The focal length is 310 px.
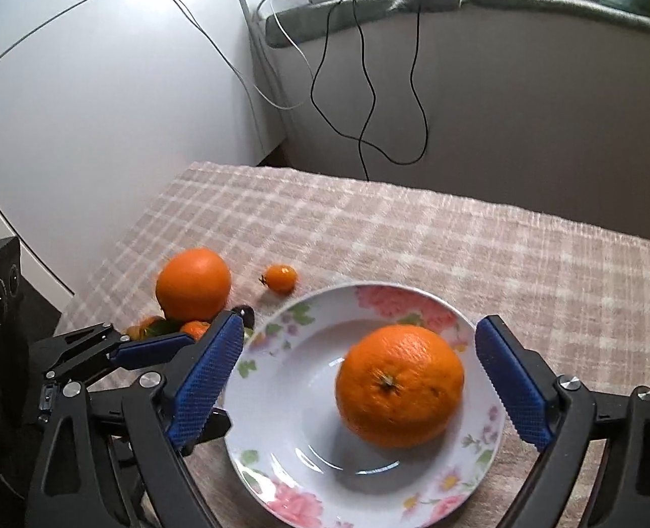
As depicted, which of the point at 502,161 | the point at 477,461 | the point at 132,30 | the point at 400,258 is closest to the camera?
the point at 477,461

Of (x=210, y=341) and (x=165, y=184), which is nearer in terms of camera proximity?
(x=210, y=341)

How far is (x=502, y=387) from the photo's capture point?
0.08m

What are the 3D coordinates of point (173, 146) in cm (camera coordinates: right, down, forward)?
(-29.9, -21.6, 51.8)

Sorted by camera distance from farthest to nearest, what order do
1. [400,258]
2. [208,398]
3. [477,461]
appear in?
[400,258]
[477,461]
[208,398]

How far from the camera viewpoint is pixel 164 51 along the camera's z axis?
41.6cm

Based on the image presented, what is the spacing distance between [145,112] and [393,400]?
0.57m

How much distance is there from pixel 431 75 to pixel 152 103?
1.665 ft

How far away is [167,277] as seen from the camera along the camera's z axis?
25.5 cm

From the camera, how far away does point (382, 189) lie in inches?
13.49

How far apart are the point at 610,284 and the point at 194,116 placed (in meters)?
0.69

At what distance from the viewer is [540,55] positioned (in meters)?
0.31

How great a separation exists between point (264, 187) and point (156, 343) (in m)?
0.28

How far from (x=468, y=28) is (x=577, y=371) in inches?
19.25

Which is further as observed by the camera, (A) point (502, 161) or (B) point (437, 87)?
(A) point (502, 161)

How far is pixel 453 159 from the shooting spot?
56.2 cm

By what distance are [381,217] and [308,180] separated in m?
0.13

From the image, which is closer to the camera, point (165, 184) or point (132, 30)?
point (132, 30)

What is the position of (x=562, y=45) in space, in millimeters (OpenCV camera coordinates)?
(353, -323, 274)

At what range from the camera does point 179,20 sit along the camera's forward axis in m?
0.41

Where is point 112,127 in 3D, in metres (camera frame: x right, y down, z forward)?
(-0.371, -0.216, 0.399)

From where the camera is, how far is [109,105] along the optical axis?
1.235 ft

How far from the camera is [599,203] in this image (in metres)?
0.42
